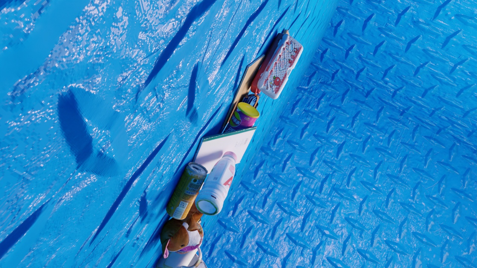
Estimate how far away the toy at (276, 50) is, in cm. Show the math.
Opposite edges: (284, 29), (273, 98)
Physical size ≈ 24.2 cm
Size in pixels = √((284 - 273)² + (98 - 29)²) = 70 px
Focal length ≈ 340 px
Depth = focal length × physical size / size in pixels = 340 × 24.2 / 70 = 117.5 cm
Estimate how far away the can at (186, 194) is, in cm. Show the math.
Opposite edges: (199, 164), (173, 218)
Physical size ≈ 15.4 cm
Size in pixels = √((199 - 173)² + (218 - 164)²) = 60 px
Depth = focal length × physical size / size in pixels = 340 × 15.4 / 60 = 87.3 cm
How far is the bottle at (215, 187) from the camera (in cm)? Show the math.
Opposite edges: (229, 151), (205, 214)
Physical size ≈ 17.6 cm
Size in pixels = √((229 - 205)² + (214 - 151)²) = 67 px
Depth = focal length × physical size / size in pixels = 340 × 17.6 / 67 = 89.3 cm
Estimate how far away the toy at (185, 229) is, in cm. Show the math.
Opposite edges: (194, 202), (164, 258)
Physical size ≈ 18.6 cm
Size in pixels = √((194 - 164)² + (258 - 202)²) = 64 px
Depth = focal length × physical size / size in pixels = 340 × 18.6 / 64 = 98.8 cm
